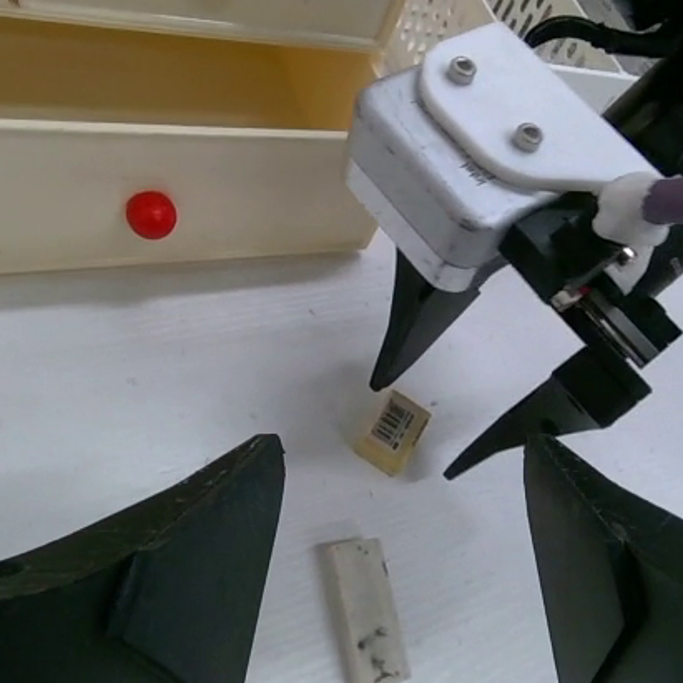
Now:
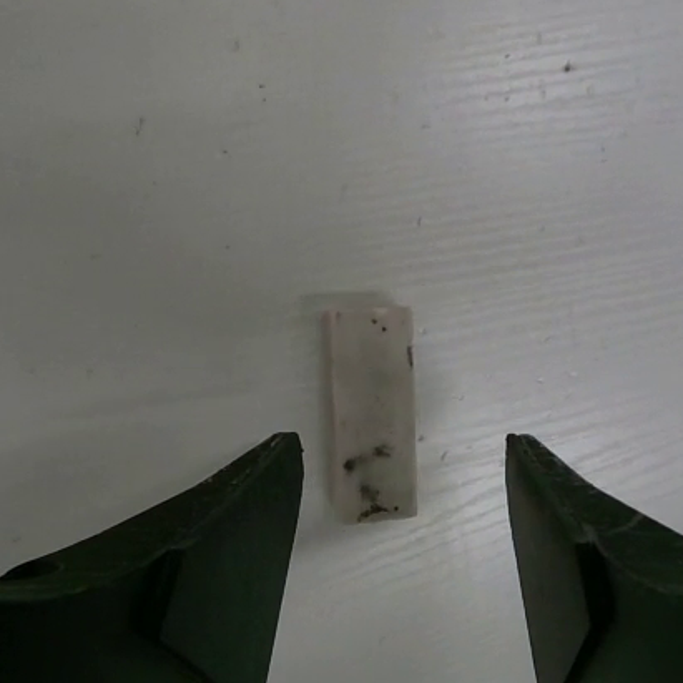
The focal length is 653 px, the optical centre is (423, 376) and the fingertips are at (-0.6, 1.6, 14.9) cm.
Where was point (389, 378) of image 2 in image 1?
[375, 583]
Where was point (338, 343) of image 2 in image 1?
[340, 564]
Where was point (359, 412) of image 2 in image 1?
[361, 607]
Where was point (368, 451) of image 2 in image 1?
[371, 633]
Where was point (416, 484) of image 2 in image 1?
[407, 656]
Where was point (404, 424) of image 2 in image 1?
[390, 613]
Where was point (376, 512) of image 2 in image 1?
[384, 677]
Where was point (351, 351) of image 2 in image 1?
[349, 568]
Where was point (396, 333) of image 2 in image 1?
[374, 554]
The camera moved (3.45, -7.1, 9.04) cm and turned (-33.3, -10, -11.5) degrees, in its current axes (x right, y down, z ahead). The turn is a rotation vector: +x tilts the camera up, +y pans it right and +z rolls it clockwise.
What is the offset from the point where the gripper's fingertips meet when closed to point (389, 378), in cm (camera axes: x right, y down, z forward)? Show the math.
Match in image 1: (375, 583)
Lens distortion: small
With the camera's turn undone = (375, 583) rotated by (33.3, 10, 11.5) degrees = (491, 192)
Disparity in y = 192 - 378 = -186 px
Pixels from centre = 192 - 376 = -184 px
Depth = (focal length × move down - pixels from centre × move ahead) / disparity = (653 × (-7.1) - (-184) × 9.04) / (-186) = (-4636.3 - (-1663.36)) / (-186) = -2972.94 / (-186) = 16.0 cm
Right of the camera = (x - centre x) × depth / focal length = (389 - 423) × 16.0 / 653 = -0.8 cm
Down from the camera = (y - centre y) × depth / focal length = (378 - 376) × 16.0 / 653 = 0.0 cm
From the fingertips = (right, down, depth) - fingertips = (-0.8, 0.0, 16.0) - (-0.6, 1.6, 14.9) = (-0.2, -1.6, 1.1) cm
Would the fingertips close on that exact spot? no
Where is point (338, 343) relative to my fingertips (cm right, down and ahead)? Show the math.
Match in image 1: (340, 564)
Lens distortion: small
With the camera's turn undone = (340, 564) rotated by (33.3, 10, 11.5) degrees = (460, 166)
Disparity in y = 166 - 343 = -177 px
Pixels from centre = 166 - 376 = -210 px
Depth = (focal length × move down - pixels from centre × move ahead) / disparity = (653 × (-7.1) - (-210) × 9.04) / (-177) = (-4636.3 - (-1898.4)) / (-177) = -2737.9 / (-177) = 15.5 cm
Right of the camera = (x - centre x) × depth / focal length = (338 - 423) × 15.5 / 653 = -2.0 cm
Down from the camera = (y - centre y) × depth / focal length = (343 - 376) × 15.5 / 653 = -0.8 cm
From the fingertips = (right, down, depth) - fingertips = (-2.0, -0.8, 15.5) - (-0.6, 1.6, 14.9) = (-1.4, -2.4, 0.6) cm
Would the fingertips close on that exact spot? no
